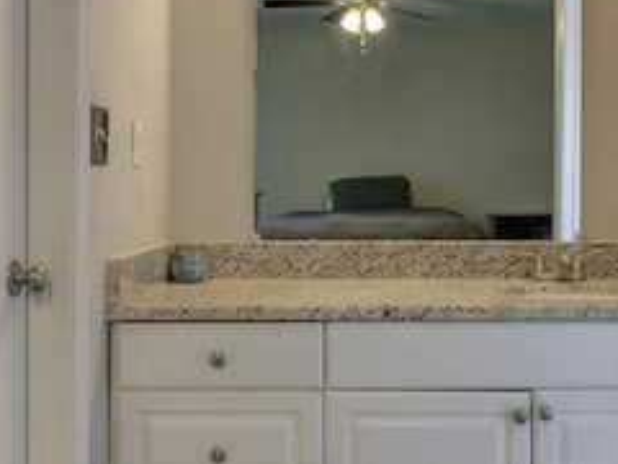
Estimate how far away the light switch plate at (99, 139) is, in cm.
173.7
